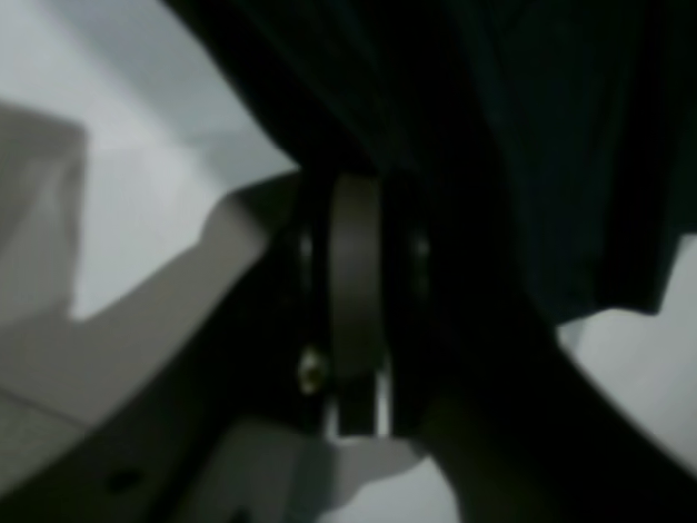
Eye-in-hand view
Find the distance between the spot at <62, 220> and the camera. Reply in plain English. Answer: The z-distance from the camera to the spot at <62, 220> is 0.104 metres.
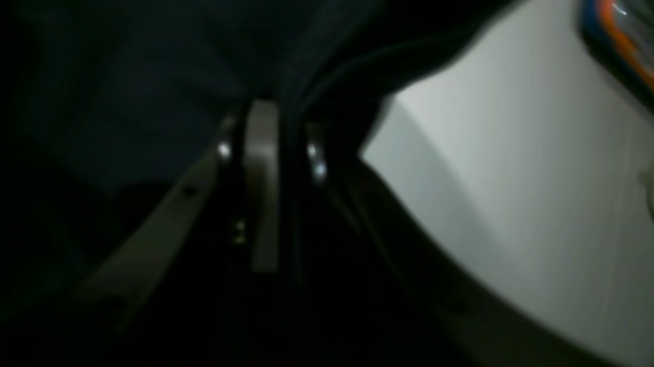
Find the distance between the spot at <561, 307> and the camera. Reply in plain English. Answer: The z-distance from the camera to the spot at <561, 307> is 0.397 metres.
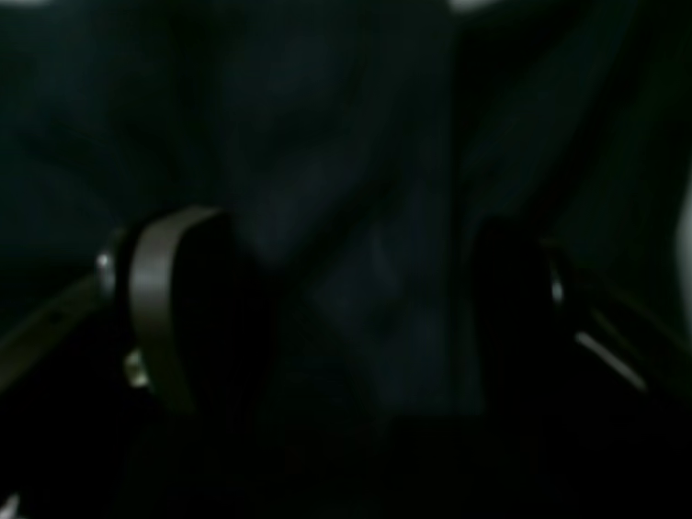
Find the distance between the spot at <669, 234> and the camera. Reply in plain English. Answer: The z-distance from the camera to the spot at <669, 234> is 0.140 metres.
